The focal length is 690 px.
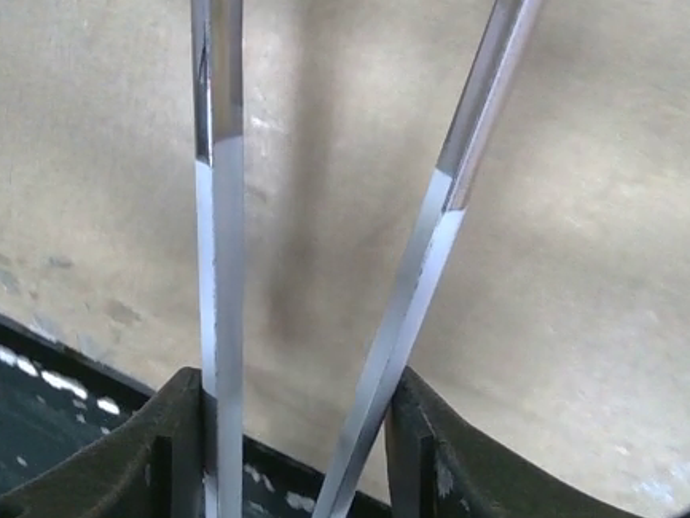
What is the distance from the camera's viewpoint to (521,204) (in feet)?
0.453

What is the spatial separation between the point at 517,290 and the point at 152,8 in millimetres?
94

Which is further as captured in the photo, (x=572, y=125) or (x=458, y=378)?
(x=458, y=378)

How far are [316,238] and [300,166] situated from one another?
1.6cm

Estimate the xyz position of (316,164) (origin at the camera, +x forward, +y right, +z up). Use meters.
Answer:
(0.144, -0.006, 0.019)

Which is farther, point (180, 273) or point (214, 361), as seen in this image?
point (180, 273)

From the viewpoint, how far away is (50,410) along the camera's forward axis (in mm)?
184

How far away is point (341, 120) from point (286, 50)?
0.017 m

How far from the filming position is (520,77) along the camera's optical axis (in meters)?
0.129

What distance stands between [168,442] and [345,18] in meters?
0.084

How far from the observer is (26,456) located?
192mm

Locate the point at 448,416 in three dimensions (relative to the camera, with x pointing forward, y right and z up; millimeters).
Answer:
(112, 17, -26)

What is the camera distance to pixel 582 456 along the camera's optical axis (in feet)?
0.511

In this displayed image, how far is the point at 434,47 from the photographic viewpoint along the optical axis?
131 mm

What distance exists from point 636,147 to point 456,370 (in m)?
0.059

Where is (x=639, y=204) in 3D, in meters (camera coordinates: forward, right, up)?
(0.133, 0.055, 0.010)

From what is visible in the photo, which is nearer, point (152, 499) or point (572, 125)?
point (152, 499)

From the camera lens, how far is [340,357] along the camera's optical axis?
6.32 inches

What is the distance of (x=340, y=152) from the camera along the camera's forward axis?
5.60 inches

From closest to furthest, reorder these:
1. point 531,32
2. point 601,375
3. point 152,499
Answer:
point 152,499
point 531,32
point 601,375

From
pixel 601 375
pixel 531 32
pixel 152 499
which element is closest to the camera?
pixel 152 499

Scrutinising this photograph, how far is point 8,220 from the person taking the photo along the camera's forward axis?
0.167 metres

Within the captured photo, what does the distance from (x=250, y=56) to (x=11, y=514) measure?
0.098m
